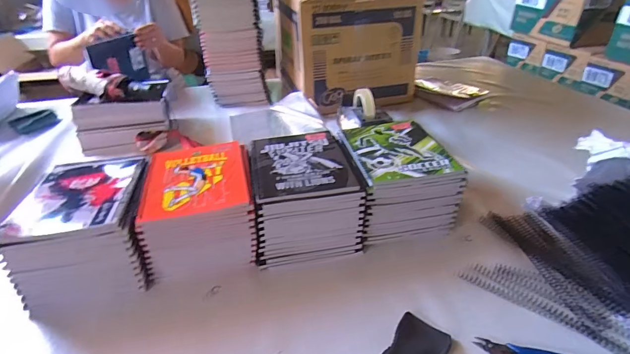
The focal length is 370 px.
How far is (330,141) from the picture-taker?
2.127 feet

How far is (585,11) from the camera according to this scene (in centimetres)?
156.1

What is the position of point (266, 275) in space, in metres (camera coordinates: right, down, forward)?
(-0.072, 0.146, 0.544)

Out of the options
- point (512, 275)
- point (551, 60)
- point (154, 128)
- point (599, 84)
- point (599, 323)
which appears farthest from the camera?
point (551, 60)

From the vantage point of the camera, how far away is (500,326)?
456mm

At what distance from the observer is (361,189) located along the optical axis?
535mm

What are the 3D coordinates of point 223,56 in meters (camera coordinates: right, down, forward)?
(-0.250, -0.330, 1.011)

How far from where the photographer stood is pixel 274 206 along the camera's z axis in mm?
519

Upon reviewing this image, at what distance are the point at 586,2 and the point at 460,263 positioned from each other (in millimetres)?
1613

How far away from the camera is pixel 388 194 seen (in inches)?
21.93

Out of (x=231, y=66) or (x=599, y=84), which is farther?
(x=599, y=84)

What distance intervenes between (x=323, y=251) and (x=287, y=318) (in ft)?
0.39

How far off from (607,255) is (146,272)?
661 mm

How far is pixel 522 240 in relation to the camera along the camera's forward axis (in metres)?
0.59

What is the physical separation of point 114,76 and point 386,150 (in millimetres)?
647

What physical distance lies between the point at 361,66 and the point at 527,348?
741 mm

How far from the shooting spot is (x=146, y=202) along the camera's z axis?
51.5 centimetres

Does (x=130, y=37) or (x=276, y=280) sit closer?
(x=276, y=280)

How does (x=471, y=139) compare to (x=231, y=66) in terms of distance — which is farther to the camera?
(x=231, y=66)

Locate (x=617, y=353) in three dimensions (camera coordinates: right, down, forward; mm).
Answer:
(343, 200, 419)

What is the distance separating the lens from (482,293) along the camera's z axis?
50.0 cm

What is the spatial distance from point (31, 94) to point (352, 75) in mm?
1833

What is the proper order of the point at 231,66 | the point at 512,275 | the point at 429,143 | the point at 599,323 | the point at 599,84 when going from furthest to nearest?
the point at 599,84
the point at 231,66
the point at 429,143
the point at 512,275
the point at 599,323
